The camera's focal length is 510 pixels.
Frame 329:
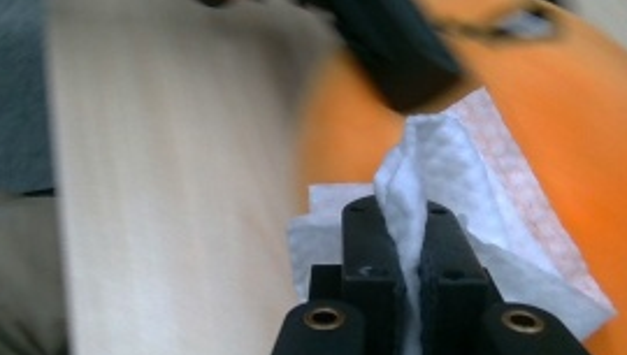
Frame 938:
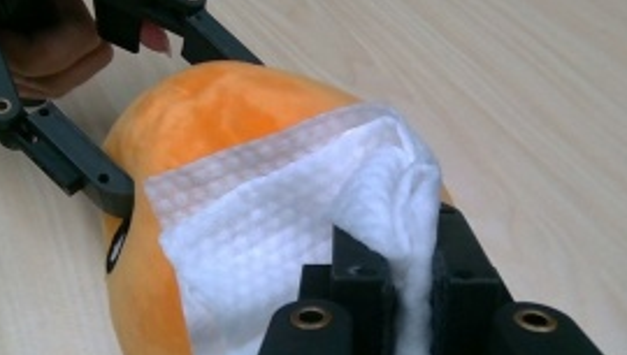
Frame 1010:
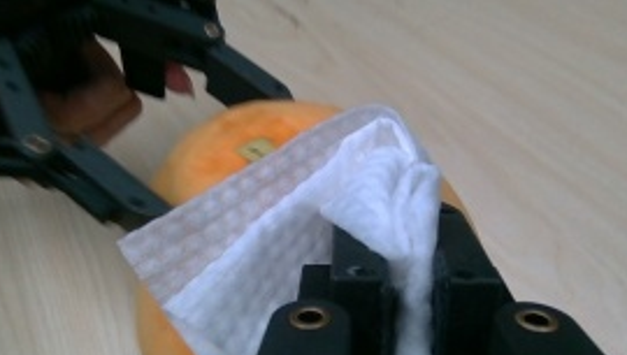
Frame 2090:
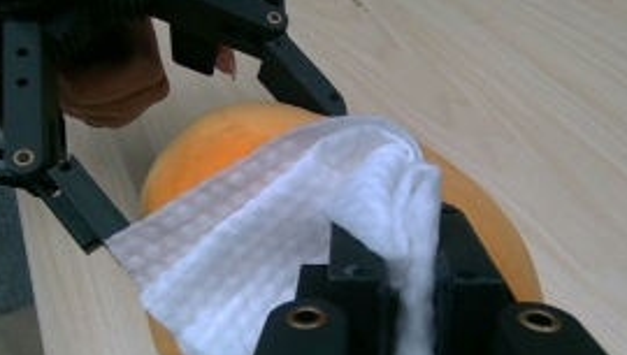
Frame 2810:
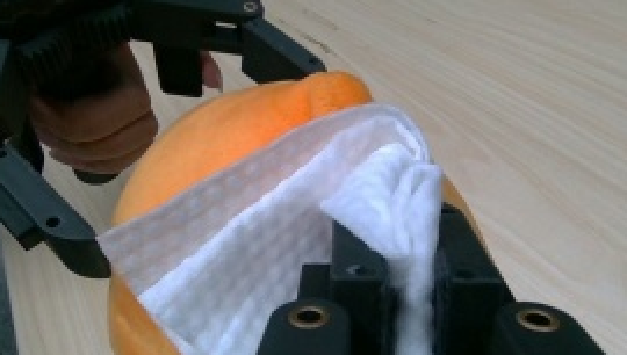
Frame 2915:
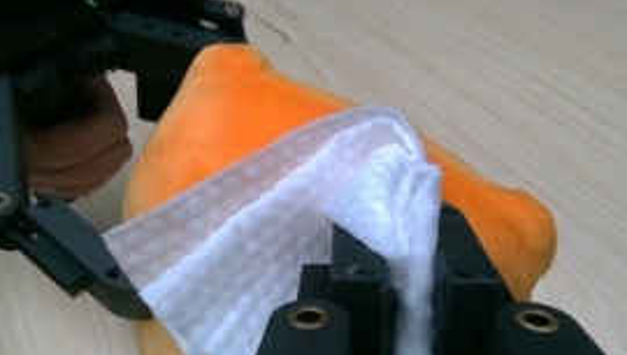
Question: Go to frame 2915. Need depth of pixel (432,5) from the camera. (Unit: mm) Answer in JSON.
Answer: {"result_mm": 435}

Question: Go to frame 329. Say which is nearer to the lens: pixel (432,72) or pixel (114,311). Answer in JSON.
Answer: {"result": "pixel (432,72)"}

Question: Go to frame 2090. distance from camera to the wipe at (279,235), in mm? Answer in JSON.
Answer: {"result_mm": 103}

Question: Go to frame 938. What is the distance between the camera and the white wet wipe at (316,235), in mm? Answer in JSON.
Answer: {"result_mm": 110}

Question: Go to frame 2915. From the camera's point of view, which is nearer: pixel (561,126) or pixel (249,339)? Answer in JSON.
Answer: {"result": "pixel (249,339)"}

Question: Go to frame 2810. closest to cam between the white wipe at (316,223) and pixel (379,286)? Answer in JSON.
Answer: {"result": "pixel (379,286)"}

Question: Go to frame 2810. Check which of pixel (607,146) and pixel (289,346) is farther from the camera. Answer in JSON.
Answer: {"result": "pixel (607,146)"}

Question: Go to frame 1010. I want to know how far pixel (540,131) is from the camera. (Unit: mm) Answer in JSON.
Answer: {"result_mm": 288}

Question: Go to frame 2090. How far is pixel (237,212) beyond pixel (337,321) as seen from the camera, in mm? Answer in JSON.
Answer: {"result_mm": 34}

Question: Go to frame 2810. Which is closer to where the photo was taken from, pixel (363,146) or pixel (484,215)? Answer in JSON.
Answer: {"result": "pixel (363,146)"}

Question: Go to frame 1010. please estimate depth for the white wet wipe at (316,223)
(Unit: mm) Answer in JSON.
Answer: {"result_mm": 113}

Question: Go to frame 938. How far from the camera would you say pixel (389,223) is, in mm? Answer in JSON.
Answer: {"result_mm": 90}

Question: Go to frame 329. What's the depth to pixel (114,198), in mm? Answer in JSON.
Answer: {"result_mm": 207}

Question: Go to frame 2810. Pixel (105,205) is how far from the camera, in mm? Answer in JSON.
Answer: {"result_mm": 321}

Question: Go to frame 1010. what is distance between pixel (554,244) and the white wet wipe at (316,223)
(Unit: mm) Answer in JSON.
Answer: {"result_mm": 167}

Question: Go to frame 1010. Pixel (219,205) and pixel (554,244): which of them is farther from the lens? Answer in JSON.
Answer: {"result": "pixel (554,244)"}

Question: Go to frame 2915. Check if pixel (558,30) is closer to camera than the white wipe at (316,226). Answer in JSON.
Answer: {"result": false}

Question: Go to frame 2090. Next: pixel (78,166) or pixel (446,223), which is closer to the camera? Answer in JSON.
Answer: {"result": "pixel (446,223)"}

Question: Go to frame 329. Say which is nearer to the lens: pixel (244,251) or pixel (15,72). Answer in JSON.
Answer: {"result": "pixel (244,251)"}

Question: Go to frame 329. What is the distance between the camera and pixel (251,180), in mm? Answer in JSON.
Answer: {"result_mm": 214}

